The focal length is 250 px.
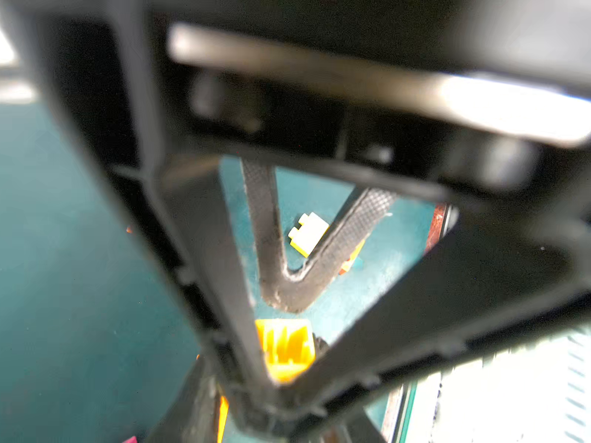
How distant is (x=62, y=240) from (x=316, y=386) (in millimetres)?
251

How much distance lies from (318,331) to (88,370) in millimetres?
180

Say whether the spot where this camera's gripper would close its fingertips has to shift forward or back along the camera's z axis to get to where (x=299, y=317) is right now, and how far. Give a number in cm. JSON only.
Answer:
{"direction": "forward", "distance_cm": 11.3}

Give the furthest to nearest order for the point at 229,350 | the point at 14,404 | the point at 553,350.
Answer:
the point at 553,350 > the point at 14,404 > the point at 229,350

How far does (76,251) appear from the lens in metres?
0.196

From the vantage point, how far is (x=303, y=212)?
9.33 inches

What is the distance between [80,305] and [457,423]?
1.000 feet

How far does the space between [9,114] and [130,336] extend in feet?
0.839

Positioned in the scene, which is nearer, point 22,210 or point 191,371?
point 191,371

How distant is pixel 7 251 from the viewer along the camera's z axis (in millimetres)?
187

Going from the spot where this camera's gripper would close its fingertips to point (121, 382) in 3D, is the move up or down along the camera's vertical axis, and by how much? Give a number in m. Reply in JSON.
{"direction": "down", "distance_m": 0.065}

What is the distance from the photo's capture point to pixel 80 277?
0.190 meters

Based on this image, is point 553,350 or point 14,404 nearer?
point 14,404

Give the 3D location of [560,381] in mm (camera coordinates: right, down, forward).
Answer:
(206, 118, 223)

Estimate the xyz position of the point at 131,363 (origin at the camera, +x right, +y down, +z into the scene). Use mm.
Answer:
(-127, 102, 179)

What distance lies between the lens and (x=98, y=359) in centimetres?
17.6

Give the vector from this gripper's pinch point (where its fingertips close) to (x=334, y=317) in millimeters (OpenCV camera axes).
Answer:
(42, 27, 117)

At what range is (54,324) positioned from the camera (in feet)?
0.583

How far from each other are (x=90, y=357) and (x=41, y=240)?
4.18 inches

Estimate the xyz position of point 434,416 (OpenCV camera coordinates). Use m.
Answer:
(0.103, 0.137, 0.202)

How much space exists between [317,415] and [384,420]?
0.558 feet

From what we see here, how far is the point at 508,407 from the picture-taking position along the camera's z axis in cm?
21.2

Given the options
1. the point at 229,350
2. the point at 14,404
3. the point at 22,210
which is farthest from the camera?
the point at 22,210

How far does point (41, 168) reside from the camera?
21.2 cm

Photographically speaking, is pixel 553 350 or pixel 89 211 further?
pixel 553 350

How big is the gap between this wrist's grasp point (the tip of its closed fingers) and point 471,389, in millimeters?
200

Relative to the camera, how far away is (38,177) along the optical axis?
209 mm
